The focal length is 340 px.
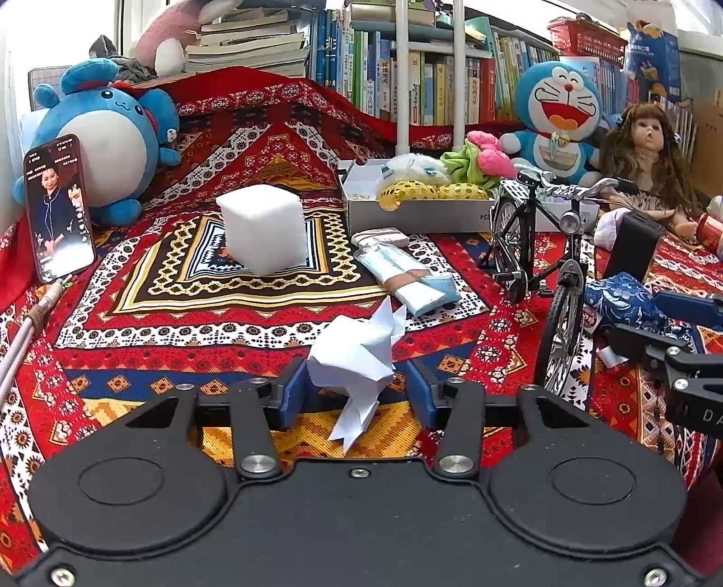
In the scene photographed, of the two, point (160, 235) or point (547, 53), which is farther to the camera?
point (547, 53)

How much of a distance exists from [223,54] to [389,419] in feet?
1.727

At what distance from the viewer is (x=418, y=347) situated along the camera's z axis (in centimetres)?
18.7

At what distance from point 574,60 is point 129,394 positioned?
3.196ft

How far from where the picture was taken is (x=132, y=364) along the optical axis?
166 mm

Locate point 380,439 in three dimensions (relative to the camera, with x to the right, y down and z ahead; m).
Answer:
(0.009, 0.067, 0.135)

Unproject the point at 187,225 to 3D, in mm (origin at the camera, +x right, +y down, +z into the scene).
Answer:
(-173, -60, 307)

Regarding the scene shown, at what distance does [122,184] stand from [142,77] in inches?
9.73

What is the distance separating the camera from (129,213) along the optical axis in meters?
0.375

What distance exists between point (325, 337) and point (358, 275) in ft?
0.368

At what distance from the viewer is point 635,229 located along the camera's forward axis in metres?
0.204

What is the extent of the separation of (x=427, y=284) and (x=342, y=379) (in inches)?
4.12

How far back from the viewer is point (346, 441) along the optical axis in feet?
0.429

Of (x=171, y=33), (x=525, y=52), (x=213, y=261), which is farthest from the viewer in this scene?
(x=525, y=52)

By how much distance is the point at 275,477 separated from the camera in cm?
5.5

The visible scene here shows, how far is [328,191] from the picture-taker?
449 millimetres

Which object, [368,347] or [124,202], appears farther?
[124,202]

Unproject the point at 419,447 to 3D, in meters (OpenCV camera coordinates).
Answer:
(0.026, 0.070, 0.132)

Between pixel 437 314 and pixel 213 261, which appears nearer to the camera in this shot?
pixel 437 314

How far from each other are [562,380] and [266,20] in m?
0.601

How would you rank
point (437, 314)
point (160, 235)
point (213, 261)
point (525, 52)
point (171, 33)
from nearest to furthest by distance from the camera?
point (437, 314) < point (213, 261) < point (160, 235) < point (171, 33) < point (525, 52)

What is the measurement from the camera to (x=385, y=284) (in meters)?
0.231

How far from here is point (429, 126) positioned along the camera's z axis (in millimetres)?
570
